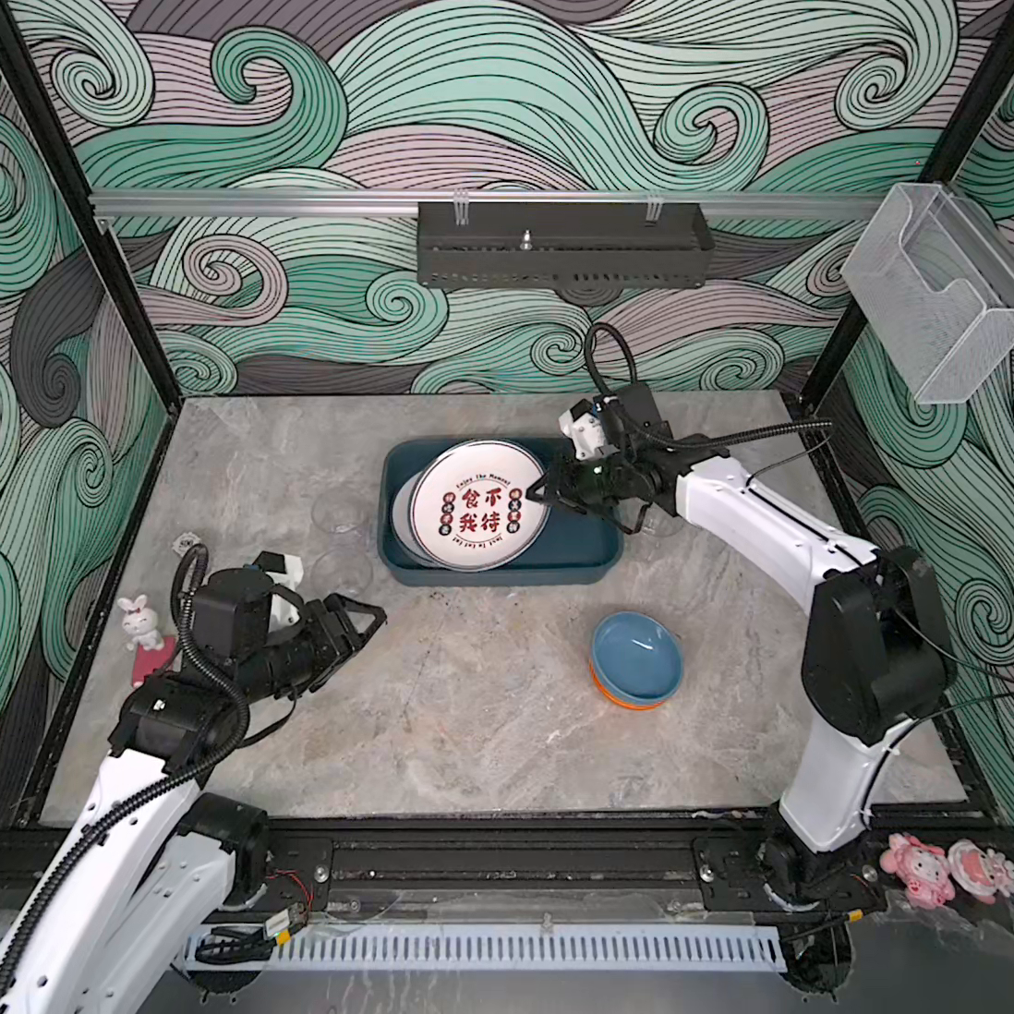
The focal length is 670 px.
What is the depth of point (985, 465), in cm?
88.2
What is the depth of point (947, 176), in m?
0.94
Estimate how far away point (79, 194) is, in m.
0.95
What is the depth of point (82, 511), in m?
1.00
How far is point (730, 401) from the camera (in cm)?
125.6
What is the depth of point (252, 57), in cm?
85.2
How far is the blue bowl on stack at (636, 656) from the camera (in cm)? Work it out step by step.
Actual size ≈ 12.0 cm
Edge pixels: (592, 634), (680, 679)
Size in the image = √((680 − 592)² + (679 − 634)²) = 99 px
Depth = focal length × actual size ÷ size in the image = 670 × 12.0 ÷ 99 = 81.2 cm
